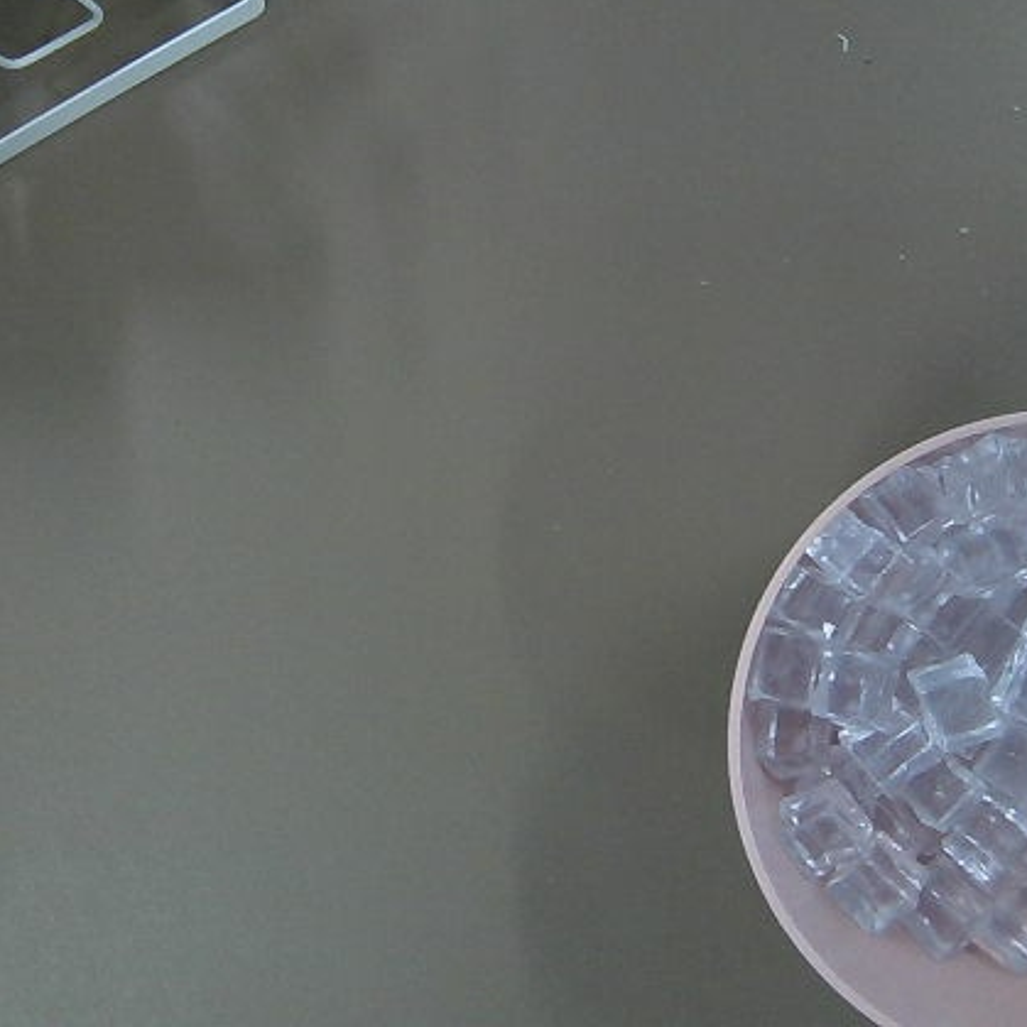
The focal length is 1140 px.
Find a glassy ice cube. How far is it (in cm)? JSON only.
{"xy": [824, 819], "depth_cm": 37.2}
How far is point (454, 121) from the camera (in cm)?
44.4
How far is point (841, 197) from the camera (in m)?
0.434
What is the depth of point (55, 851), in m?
0.449
